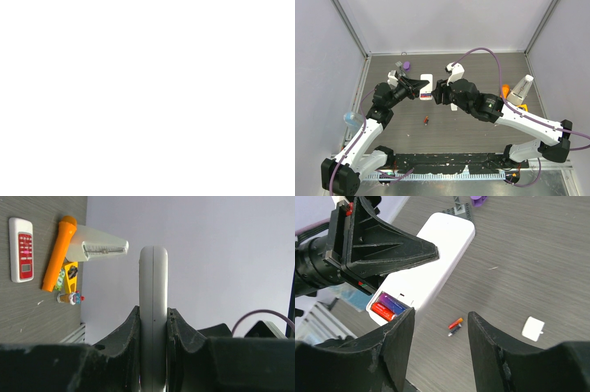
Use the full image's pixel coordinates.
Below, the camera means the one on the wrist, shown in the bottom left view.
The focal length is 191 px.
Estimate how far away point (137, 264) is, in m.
0.834
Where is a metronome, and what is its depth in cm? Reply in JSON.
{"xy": [101, 247], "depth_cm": 61.7}
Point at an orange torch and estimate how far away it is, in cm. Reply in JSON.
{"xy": [59, 253], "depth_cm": 53.1}
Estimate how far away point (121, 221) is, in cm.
81.6
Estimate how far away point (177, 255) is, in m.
0.833
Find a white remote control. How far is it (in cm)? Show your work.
Pixel: (153, 278)
Endpoints: (140, 318), (167, 318)
Apparent size = 167 − 140 = 27 px
True size ≈ 1.6 cm
Depth = focal length × true size ÷ apparent size = 191 × 1.6 ÷ 27 = 11.3 cm
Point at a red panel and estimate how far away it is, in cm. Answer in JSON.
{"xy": [21, 249], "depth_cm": 39.6}
